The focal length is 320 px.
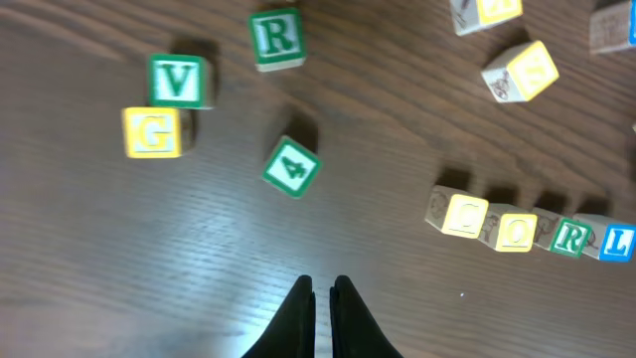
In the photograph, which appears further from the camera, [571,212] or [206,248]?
[571,212]

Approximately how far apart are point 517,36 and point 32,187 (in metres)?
0.37

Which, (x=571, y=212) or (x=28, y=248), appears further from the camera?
(x=571, y=212)

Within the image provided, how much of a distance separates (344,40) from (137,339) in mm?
275

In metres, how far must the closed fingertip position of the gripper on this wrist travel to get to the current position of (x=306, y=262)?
0.16

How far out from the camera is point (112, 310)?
0.794 feet

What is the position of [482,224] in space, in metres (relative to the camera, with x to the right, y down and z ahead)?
(0.120, 0.033, 0.237)

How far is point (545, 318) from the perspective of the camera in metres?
0.30

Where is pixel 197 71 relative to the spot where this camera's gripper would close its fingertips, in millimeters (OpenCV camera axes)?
(-72, -98, 95)

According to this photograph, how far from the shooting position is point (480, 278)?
0.922 ft

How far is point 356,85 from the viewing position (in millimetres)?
235

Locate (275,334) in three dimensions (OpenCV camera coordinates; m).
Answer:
(-0.008, 0.030, 0.061)

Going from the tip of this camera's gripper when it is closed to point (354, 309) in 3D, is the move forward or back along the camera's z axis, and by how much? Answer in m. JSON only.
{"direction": "back", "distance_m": 0.025}

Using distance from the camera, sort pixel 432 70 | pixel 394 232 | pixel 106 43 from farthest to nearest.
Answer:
pixel 394 232
pixel 432 70
pixel 106 43

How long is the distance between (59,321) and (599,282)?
1.512 ft

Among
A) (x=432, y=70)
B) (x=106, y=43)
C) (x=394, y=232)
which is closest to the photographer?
(x=106, y=43)

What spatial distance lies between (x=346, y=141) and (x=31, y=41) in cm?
21.4

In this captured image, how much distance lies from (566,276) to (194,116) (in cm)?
34.8

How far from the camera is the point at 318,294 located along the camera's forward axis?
0.861 ft

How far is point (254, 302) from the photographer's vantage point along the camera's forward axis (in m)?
0.26

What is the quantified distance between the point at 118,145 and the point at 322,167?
0.14 metres

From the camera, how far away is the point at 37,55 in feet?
0.67

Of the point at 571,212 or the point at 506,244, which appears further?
the point at 571,212

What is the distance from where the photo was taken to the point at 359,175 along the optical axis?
248mm

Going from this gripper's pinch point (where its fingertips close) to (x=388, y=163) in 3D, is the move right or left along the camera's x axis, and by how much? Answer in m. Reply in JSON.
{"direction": "right", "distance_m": 0.053}

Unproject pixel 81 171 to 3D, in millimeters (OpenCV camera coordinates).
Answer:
(-164, -5, 220)

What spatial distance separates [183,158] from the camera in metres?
0.23
